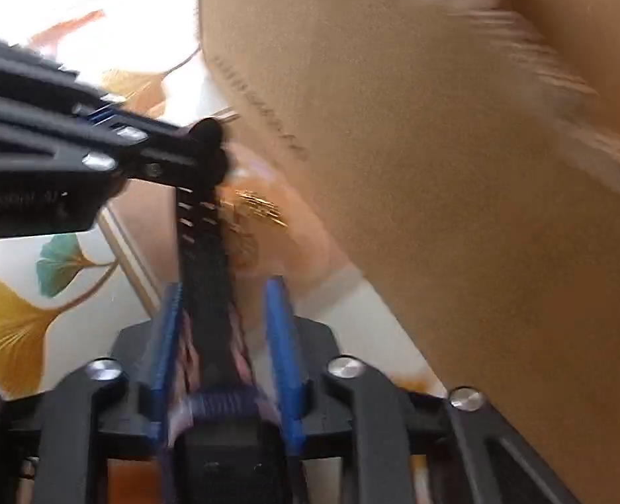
### Distance of point x=312, y=448 from the lens?
7.2 cm.

### Give me the range from the camera to point x=104, y=374.
7.2 cm.

### Compute the depth of point x=235, y=72 in camera coordinates.
18.5 cm.

### From the camera's point of view, which is nearer: point x=136, y=390 or point x=117, y=242?
Point x=136, y=390.

### Tell me which of point x=108, y=182 and point x=132, y=309 is more distant from the lens.
Point x=132, y=309.

### What's the length of the vector from point x=136, y=390 to point x=108, y=182?
5.6 cm.

### What is the distance between point x=235, y=72 and point x=132, y=309, measured point to point?
12.3 cm.

